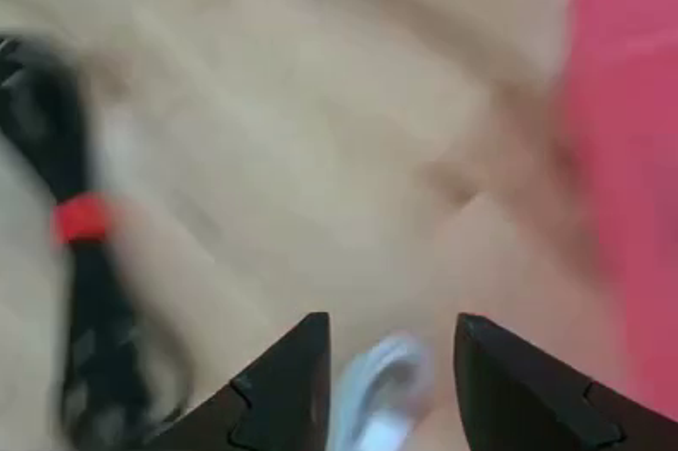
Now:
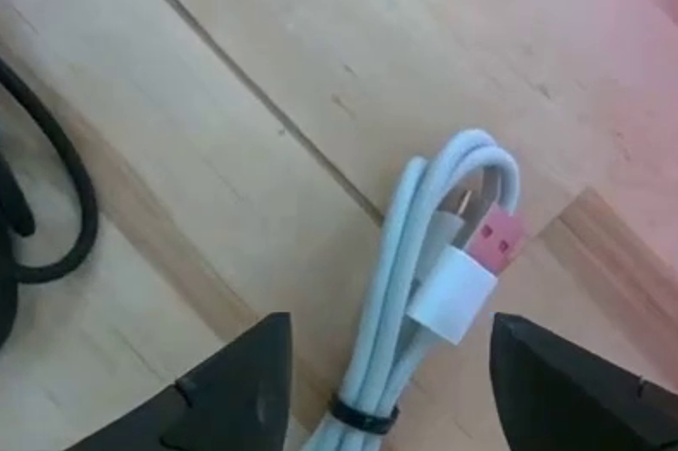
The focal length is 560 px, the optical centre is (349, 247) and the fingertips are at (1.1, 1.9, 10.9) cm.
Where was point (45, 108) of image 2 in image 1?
[164, 328]
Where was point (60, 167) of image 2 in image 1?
[171, 359]
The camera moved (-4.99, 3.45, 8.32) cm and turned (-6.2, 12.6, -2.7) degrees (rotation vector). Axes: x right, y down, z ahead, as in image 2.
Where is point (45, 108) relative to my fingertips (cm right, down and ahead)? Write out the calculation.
Same point in image 1: (164, 328)
Lens distortion: small
Corrected for the turn = (164, 328) rotated by (6.2, -12.6, 2.7) degrees = (14, 259)
Parallax in y = 259 - 108 = 151 px
Pixels from centre = 259 - 247 = 12 px
Depth = (focal length × move down - pixels from centre × move ahead) / parallax = (560 × 3.45 - 12 × 8.32) / 151 = (1932 - 99.84) / 151 = 1832.16 / 151 = 12.1 cm
Right of the camera = (x - centre x) × depth / focal length = (45 - 349) × 12.1 / 560 = -6.6 cm
Down from the camera = (y - centre y) × depth / focal length = (108 - 247) × 12.1 / 560 = -3.0 cm
Offset = (right, down, depth) - fingertips = (-6.6, -3.0, 12.1) - (1.1, 1.9, 10.9) = (-7.7, -4.9, 1.2) cm
Would the fingertips close on that exact spot? no
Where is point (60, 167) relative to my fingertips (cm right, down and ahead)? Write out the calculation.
Same point in image 1: (171, 359)
Lens distortion: small
Corrected for the turn = (171, 359) rotated by (6.2, -12.6, 2.7) degrees = (23, 293)
Parallax in y = 293 - 167 = 126 px
Pixels from centre = 293 - 247 = 46 px
Depth = (focal length × move down - pixels from centre × move ahead) / parallax = (560 × 3.45 - 46 × 8.32) / 126 = (1932 - 382.72) / 126 = 1549.28 / 126 = 12.3 cm
Right of the camera = (x - centre x) × depth / focal length = (60 - 349) × 12.3 / 560 = -6.3 cm
Down from the camera = (y - centre y) × depth / focal length = (167 - 247) × 12.3 / 560 = -1.8 cm
Offset = (right, down, depth) - fingertips = (-6.3, -1.8, 12.3) - (1.1, 1.9, 10.9) = (-7.4, -3.7, 1.4) cm
Would the fingertips close on that exact spot? no
